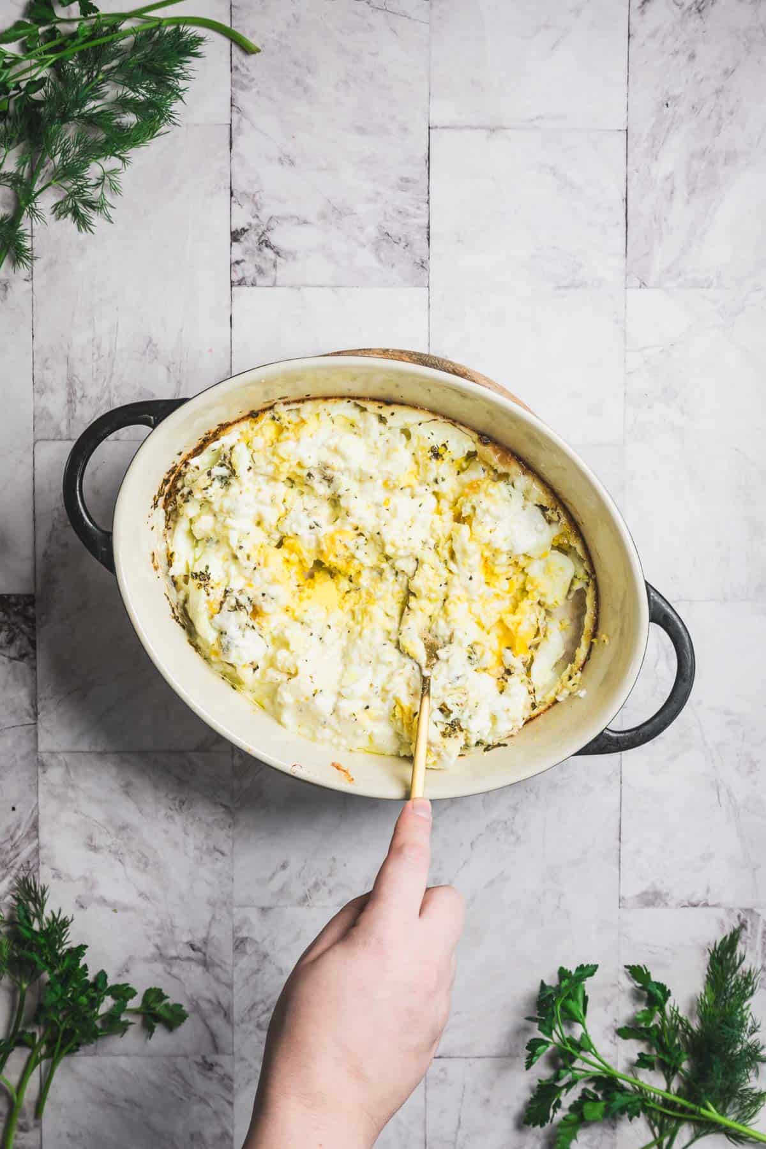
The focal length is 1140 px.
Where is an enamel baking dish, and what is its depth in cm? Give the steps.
Position in the image: (445, 401)
Edges: (69, 461), (689, 677)
Apparent size = sqrt((689 - 69)**2 + (677 - 461)**2) = 657 px
Real size ~ 32.5 cm
Distance = focal length * real size / apparent size = 1140 * 32.5 / 657 = 56.4 cm
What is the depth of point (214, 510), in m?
0.579
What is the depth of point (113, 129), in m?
0.646
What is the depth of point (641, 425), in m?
0.664
